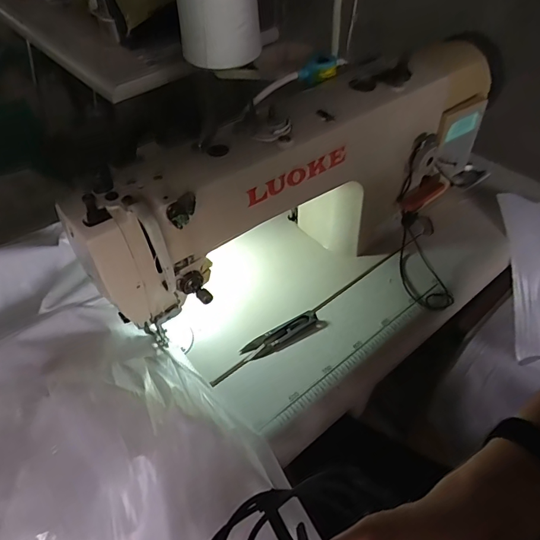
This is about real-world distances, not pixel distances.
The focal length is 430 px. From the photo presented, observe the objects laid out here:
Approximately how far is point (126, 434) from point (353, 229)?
15.33 inches

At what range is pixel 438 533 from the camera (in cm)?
23.3

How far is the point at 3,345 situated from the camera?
0.42 m

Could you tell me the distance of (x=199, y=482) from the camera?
0.38m

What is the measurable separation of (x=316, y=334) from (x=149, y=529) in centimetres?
27.8

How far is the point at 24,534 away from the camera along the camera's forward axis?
0.965 ft

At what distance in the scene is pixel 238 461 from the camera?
396 mm

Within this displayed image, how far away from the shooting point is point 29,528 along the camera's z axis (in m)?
0.30

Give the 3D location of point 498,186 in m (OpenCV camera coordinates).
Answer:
(0.450, -0.165, 0.855)

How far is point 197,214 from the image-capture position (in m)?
0.40

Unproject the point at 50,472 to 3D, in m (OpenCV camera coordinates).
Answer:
(-0.164, 0.151, 0.325)

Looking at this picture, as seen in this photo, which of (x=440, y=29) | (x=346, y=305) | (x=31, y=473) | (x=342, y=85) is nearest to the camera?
(x=31, y=473)

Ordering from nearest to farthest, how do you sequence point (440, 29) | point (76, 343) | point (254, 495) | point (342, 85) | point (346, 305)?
point (254, 495), point (76, 343), point (342, 85), point (346, 305), point (440, 29)

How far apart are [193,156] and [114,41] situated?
107.0 centimetres

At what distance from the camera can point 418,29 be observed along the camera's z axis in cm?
104.0

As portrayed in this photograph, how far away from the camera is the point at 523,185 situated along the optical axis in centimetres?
78.3

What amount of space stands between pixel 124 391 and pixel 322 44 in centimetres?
77.6

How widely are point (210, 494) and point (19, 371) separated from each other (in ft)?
0.68

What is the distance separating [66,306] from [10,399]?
0.13 metres

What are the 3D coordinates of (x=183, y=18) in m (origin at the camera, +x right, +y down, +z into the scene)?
(-0.167, -0.483, 0.834)

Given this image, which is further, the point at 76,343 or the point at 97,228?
the point at 76,343

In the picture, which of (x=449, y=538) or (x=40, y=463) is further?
(x=40, y=463)

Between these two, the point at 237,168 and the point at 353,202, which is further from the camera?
the point at 353,202
